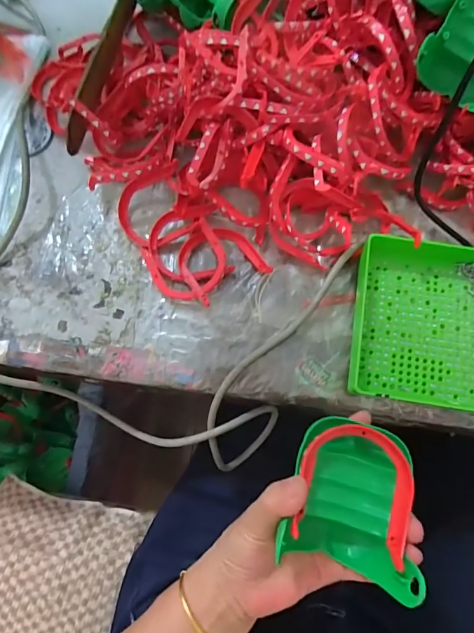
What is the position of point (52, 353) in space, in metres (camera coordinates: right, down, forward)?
(-0.176, 0.035, 0.378)

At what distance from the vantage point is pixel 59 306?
15.36 inches

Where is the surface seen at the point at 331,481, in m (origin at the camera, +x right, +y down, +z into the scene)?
(0.067, 0.117, 0.281)

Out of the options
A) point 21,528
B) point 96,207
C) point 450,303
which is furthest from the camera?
point 21,528

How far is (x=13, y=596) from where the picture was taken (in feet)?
1.467

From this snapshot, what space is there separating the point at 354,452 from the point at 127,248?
11.24 inches

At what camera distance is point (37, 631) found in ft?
1.444

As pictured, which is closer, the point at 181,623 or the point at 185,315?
the point at 181,623

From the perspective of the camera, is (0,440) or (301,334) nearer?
(301,334)

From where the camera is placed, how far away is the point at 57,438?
0.792 metres

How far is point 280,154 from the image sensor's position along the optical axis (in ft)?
1.300

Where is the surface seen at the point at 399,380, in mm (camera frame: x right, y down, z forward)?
(146, 57, 357)

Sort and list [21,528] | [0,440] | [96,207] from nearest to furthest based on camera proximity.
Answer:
[96,207] < [21,528] < [0,440]

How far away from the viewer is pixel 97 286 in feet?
1.302

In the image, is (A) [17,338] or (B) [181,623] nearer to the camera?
(B) [181,623]

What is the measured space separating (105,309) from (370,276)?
26.0 centimetres

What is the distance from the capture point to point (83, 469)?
59.8cm

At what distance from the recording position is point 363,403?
36.6 centimetres

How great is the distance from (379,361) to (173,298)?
7.92 inches

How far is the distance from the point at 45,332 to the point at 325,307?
0.890 feet

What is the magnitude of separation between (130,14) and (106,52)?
0.079m

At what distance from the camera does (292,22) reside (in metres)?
0.372

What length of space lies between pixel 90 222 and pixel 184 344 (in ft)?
0.550
